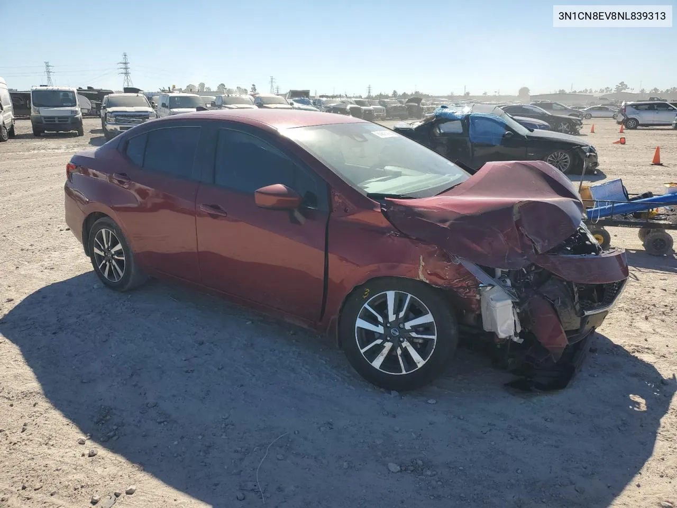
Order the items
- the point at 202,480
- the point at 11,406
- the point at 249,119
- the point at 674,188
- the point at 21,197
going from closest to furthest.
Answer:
1. the point at 202,480
2. the point at 11,406
3. the point at 249,119
4. the point at 674,188
5. the point at 21,197

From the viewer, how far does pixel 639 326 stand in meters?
4.55

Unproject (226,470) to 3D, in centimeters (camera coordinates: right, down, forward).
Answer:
(-61, 118, 288)

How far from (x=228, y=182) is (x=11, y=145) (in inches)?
734

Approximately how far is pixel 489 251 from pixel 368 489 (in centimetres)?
151

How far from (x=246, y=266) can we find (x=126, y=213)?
4.99ft

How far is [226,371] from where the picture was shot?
3.87 m

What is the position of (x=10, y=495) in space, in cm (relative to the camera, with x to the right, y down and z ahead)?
(-169, 124, 272)

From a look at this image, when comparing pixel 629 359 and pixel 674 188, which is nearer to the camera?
pixel 629 359

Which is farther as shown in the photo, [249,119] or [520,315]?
[249,119]

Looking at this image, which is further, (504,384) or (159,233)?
(159,233)

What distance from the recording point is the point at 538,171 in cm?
416

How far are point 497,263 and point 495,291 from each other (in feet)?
0.62

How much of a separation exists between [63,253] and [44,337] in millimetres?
2408

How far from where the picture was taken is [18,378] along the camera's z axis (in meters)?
3.79

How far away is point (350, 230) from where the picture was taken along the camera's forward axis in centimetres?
353

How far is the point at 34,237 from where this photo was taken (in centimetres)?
713

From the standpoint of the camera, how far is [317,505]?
264 cm

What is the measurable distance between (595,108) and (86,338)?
177ft

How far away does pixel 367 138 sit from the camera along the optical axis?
4465 millimetres

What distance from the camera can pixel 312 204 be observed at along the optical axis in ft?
12.2

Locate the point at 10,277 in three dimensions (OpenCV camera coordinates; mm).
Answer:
(-3531, 253, 5668)

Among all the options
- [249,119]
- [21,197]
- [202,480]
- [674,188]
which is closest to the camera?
[202,480]
